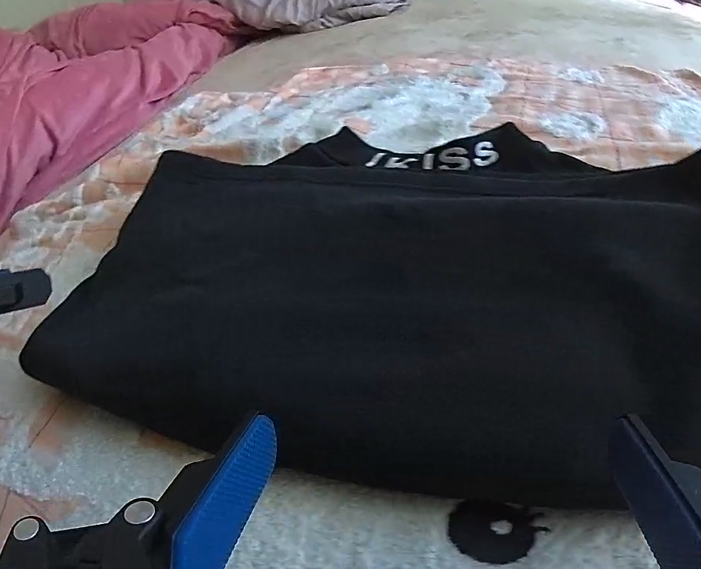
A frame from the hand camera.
the garment at (x=446, y=314) depth (inches): 7.5
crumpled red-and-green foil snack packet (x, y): no crumpled red-and-green foil snack packet in this image
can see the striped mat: 0
camera depth of pixel (x=691, y=164) (inches): 8.2
